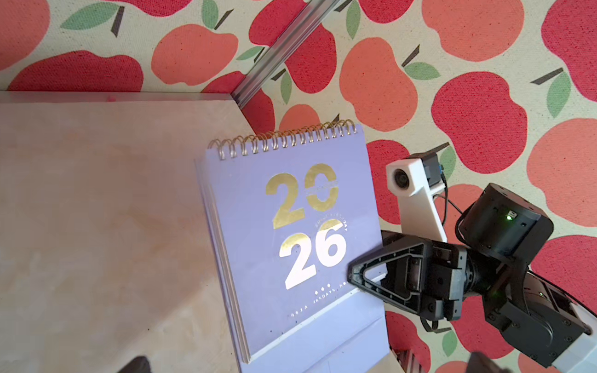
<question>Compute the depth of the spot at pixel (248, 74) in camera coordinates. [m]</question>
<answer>0.749</answer>
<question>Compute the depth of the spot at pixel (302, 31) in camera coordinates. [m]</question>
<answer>0.681</answer>
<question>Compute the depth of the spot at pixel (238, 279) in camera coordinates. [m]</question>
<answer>0.197</answer>
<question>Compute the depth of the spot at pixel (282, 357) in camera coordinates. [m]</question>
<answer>0.217</answer>
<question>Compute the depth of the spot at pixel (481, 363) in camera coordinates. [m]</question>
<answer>0.085</answer>
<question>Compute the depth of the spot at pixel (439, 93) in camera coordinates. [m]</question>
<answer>0.603</answer>
